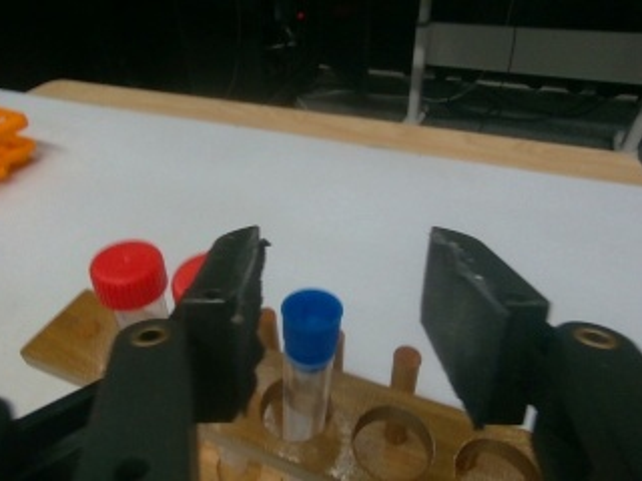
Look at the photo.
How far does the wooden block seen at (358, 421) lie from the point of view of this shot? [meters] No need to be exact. 0.13 m
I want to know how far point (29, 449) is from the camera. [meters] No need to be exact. 0.06 m
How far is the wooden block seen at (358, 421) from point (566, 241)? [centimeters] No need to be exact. 26 cm
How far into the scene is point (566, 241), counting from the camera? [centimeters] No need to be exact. 32 cm
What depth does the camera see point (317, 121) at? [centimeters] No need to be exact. 52 cm
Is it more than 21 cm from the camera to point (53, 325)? no
